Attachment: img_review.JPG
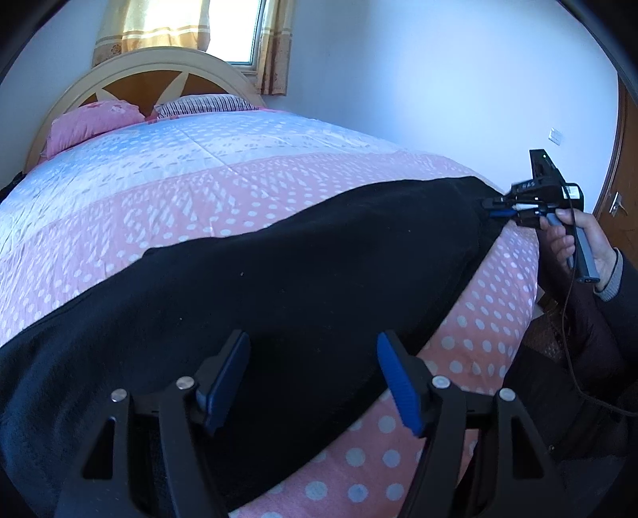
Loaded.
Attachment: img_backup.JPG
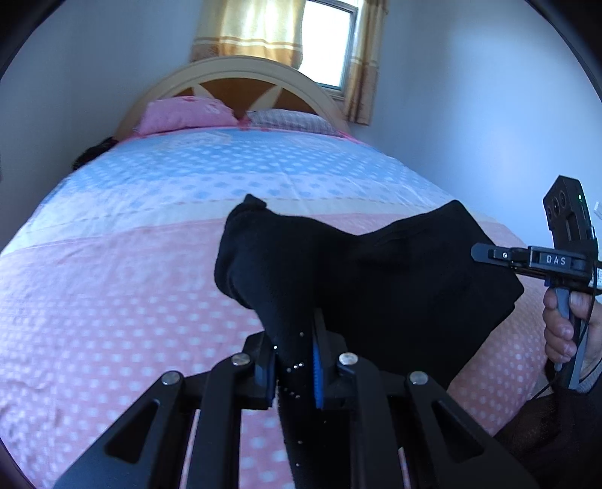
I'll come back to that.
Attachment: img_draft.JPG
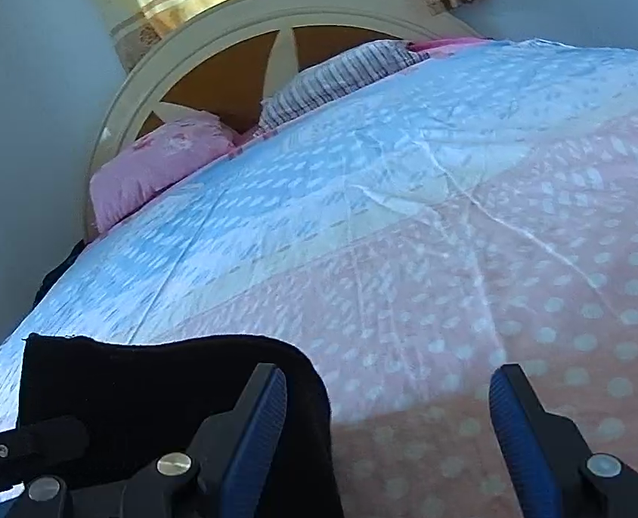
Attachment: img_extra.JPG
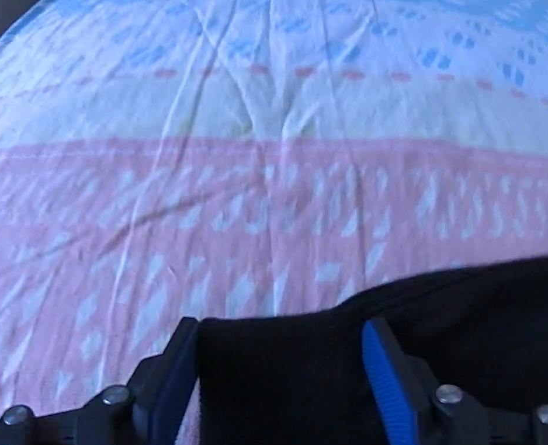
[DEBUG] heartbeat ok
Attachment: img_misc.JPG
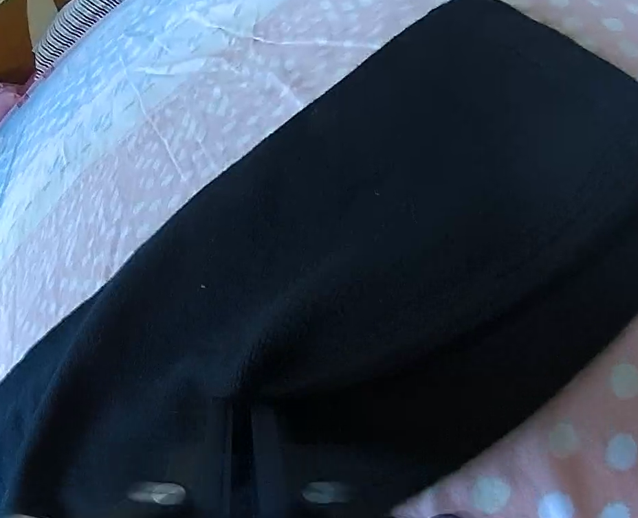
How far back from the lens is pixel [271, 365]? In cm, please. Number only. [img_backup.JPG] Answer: 8.4
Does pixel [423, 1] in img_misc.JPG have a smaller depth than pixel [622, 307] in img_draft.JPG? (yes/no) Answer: No.
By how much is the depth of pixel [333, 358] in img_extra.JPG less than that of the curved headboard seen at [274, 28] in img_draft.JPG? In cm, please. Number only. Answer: 151.2
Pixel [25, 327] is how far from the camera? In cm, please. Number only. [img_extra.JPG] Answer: 11.5
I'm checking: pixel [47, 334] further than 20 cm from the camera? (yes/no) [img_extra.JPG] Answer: No.
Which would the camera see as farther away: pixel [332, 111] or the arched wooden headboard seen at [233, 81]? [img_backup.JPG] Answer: pixel [332, 111]
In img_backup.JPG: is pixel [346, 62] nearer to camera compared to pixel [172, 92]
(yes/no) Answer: No.
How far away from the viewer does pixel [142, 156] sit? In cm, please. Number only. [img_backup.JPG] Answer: 64.3
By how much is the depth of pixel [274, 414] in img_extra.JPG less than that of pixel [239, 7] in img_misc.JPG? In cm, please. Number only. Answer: 28.9
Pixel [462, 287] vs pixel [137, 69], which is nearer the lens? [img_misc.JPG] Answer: pixel [462, 287]
